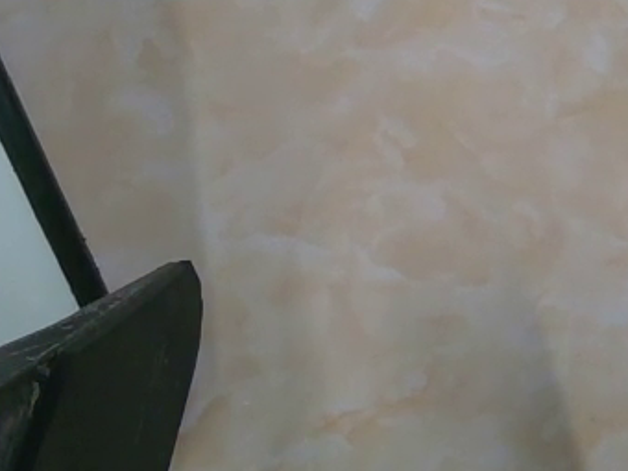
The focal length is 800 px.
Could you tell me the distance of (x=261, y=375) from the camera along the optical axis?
0.721 feet

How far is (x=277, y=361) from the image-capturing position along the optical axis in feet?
0.726

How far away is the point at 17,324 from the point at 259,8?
15.7cm

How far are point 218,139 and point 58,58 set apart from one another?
0.065 meters

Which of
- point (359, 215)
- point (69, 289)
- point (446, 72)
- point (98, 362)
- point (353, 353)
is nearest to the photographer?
point (98, 362)

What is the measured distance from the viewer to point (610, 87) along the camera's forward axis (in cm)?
25.6

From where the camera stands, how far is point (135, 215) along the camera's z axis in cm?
24.7

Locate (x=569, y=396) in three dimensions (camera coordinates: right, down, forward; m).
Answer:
(0.068, 0.043, 0.208)

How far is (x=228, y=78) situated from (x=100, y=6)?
0.058 meters

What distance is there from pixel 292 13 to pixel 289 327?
0.118m

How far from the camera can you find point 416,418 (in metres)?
0.210

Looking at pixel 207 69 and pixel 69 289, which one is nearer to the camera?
pixel 69 289

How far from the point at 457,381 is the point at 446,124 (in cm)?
8.5

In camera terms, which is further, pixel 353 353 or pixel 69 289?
pixel 353 353

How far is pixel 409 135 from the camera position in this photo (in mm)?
253

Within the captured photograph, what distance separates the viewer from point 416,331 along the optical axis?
0.221 m

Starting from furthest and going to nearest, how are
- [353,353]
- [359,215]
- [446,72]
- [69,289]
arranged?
[446,72]
[359,215]
[353,353]
[69,289]

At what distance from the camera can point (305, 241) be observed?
23.8 cm

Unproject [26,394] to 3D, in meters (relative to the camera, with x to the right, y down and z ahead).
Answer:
(-0.030, 0.017, 0.096)

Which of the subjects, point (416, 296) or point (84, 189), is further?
point (84, 189)

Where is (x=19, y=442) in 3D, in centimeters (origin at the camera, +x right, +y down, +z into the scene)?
(-3.1, 2.2, 9.5)

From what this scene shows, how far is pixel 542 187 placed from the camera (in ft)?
0.784

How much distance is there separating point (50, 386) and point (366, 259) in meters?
0.141
